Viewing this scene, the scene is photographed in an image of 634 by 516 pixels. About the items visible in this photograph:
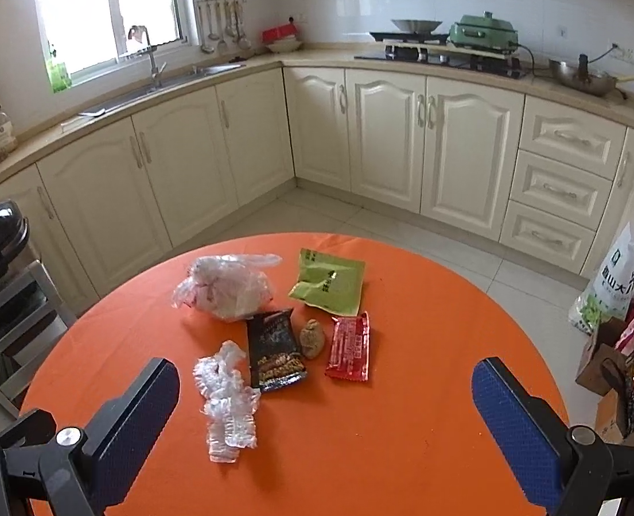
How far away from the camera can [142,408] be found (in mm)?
83

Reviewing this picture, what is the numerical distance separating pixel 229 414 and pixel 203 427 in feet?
0.103

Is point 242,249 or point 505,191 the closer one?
point 242,249

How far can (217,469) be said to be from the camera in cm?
24.4

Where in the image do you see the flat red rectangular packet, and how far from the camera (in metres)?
(349, 347), 0.329 metres

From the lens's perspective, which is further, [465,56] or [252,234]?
[252,234]

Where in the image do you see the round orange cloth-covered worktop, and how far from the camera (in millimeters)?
(388, 484), 226 millimeters

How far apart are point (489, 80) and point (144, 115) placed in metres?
1.352

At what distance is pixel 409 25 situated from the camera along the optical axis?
51.22 inches

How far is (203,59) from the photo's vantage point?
1.866 m

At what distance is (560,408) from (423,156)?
1376 mm

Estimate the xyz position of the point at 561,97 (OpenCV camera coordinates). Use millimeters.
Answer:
(854, -562, 928)

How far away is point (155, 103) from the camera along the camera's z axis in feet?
4.124

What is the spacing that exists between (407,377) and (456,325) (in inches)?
3.30

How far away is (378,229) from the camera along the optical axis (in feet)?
5.660

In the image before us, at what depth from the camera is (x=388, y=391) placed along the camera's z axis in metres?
0.294

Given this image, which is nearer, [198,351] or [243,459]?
[243,459]

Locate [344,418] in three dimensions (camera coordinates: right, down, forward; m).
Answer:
(0.023, 0.135, 0.278)

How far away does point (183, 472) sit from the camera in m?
0.241
